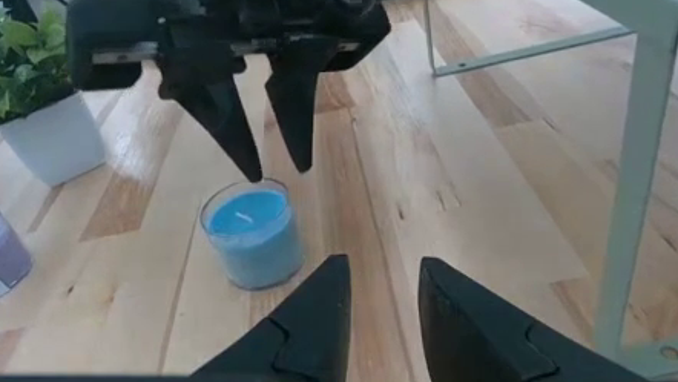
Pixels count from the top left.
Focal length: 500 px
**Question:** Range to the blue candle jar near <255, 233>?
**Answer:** About 10.4 in.

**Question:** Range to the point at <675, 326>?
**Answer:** About 8.6 in.

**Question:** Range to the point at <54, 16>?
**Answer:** About 14.6 in.

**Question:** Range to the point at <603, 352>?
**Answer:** About 8.0 in.

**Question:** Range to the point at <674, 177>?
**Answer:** About 11.6 in.

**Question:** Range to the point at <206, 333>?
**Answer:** About 10.5 in.

